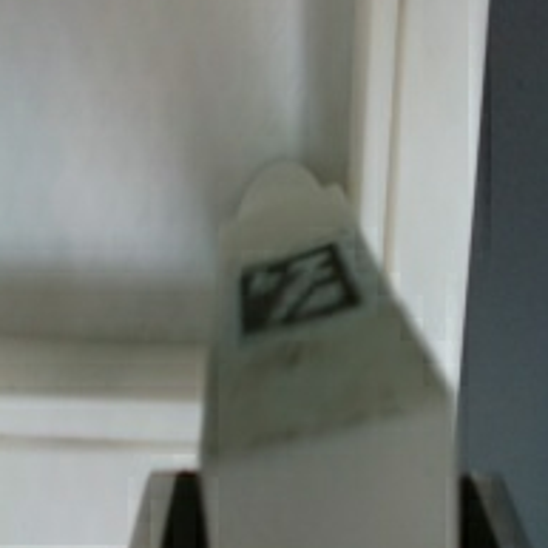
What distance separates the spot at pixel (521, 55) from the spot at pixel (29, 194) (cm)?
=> 15.0
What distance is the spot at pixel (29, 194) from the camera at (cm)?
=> 13.6
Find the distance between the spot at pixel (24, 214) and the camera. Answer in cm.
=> 13.6
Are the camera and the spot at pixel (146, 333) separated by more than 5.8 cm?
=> Yes.
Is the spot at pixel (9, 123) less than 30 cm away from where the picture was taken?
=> Yes.
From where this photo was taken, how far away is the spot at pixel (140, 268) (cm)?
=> 13.9
